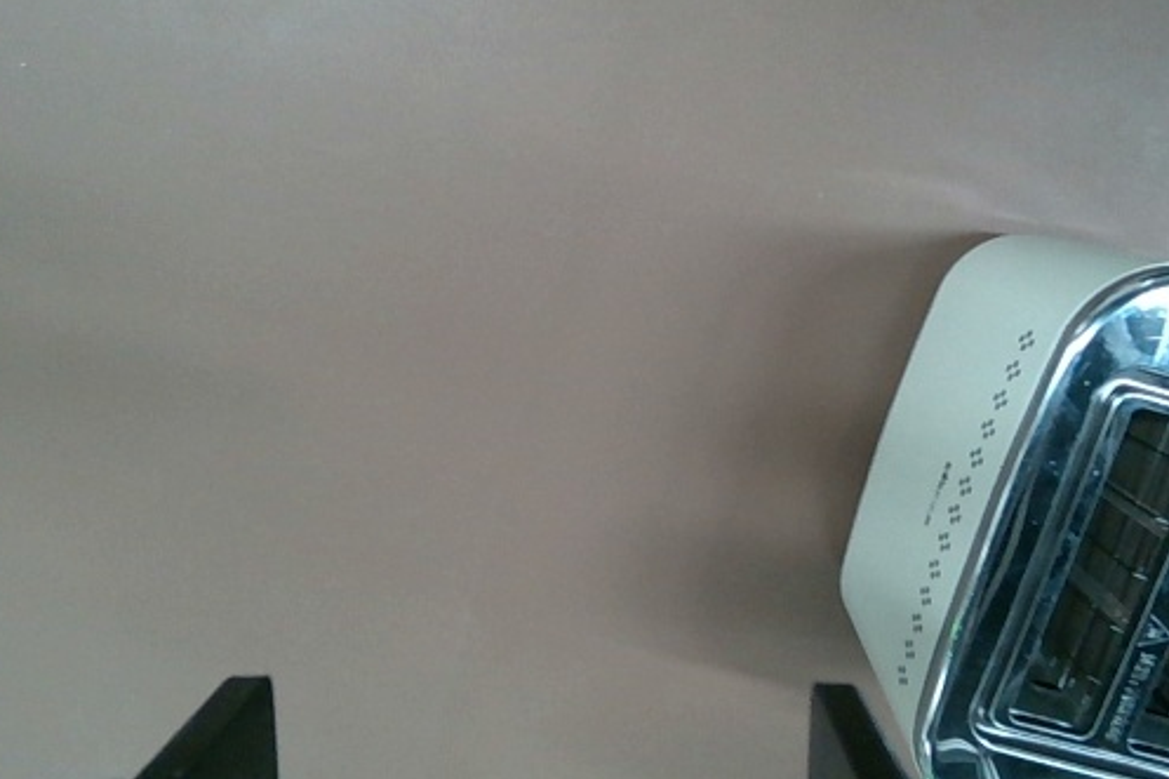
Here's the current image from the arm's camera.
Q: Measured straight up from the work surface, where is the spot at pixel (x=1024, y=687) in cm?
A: 16.9 centimeters.
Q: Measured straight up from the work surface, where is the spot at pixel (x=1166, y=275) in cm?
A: 17.3 centimeters.
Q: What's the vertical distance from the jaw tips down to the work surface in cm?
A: 36.7 centimeters.
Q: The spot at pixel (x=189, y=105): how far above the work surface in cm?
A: 0.0 centimeters.
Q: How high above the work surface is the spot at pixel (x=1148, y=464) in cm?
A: 16.0 centimeters.
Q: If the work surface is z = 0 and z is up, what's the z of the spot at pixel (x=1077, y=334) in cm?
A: 17.5 centimeters.
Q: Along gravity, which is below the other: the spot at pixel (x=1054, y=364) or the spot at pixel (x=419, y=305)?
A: The spot at pixel (x=419, y=305).
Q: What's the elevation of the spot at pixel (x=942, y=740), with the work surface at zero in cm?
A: 17.3 centimeters.
